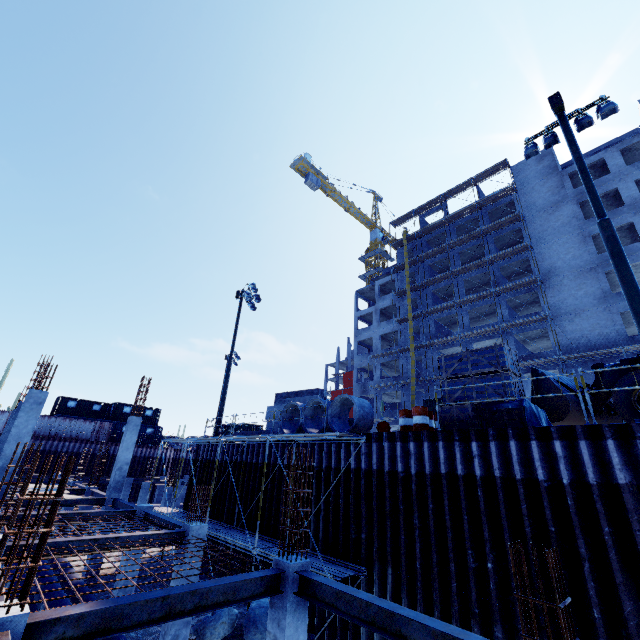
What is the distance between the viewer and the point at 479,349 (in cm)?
1083

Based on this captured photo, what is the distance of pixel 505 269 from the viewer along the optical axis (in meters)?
36.2

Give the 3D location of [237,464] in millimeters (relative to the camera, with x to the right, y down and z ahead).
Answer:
(-4403, 7712, 17078)

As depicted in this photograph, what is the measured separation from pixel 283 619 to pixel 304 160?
6041cm

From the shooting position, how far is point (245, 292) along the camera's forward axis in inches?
960

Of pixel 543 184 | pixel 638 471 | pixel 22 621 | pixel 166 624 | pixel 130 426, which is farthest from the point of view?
pixel 543 184

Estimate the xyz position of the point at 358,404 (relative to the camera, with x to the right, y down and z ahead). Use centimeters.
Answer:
(162, 356, 1348)

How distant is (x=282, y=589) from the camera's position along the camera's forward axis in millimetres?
6816

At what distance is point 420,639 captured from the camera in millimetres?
4965

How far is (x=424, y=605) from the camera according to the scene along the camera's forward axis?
8.74 m

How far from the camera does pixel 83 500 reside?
16.3 m

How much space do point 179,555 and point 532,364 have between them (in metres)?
30.7

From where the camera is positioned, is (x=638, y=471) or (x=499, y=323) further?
(x=499, y=323)

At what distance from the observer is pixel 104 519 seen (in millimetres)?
11984

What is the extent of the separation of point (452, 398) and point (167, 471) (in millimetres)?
42041

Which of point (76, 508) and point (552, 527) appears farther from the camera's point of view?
point (76, 508)

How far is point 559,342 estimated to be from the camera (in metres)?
28.8

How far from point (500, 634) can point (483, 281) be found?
36.9 meters

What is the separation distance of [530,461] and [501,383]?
2.47 meters

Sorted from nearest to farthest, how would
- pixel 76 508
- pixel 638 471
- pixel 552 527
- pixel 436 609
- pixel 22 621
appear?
pixel 22 621
pixel 638 471
pixel 552 527
pixel 436 609
pixel 76 508

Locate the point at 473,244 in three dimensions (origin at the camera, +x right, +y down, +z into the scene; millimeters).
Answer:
(18363, -9032, 38281)

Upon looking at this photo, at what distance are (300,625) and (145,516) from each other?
9840 millimetres
